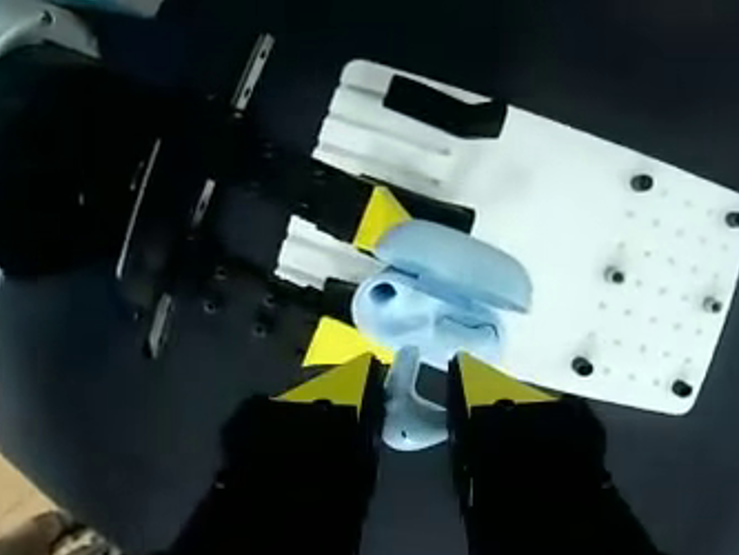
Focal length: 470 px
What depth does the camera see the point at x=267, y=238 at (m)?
0.292
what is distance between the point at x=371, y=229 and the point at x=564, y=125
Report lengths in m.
0.181
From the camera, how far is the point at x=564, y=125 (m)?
0.259
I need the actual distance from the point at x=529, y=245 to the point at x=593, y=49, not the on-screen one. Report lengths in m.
0.135
